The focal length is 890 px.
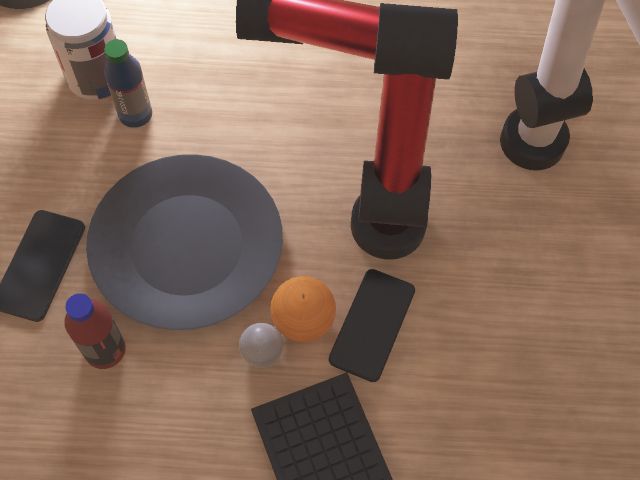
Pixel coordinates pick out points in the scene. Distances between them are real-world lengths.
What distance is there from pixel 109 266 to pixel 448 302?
0.46 metres

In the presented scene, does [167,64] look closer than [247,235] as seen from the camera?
No

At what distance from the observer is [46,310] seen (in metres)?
1.17

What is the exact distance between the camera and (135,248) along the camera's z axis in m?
1.21

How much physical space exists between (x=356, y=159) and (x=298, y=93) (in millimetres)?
142

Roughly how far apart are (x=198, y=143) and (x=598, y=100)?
60.1 cm

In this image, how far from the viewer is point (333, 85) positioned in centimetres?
134.2

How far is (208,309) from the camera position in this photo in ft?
3.82

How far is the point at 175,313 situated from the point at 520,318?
1.494 ft

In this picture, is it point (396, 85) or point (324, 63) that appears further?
point (324, 63)

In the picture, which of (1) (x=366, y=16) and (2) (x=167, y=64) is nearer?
(1) (x=366, y=16)

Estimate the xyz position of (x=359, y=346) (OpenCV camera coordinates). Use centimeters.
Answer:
(5.1, 13.8, 115.2)

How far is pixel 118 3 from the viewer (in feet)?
4.60

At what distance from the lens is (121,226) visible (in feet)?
4.00

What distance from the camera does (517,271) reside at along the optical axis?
1.21 metres

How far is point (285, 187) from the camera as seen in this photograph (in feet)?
4.14

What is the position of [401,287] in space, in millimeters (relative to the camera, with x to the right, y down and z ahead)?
(109, 63, 1190)
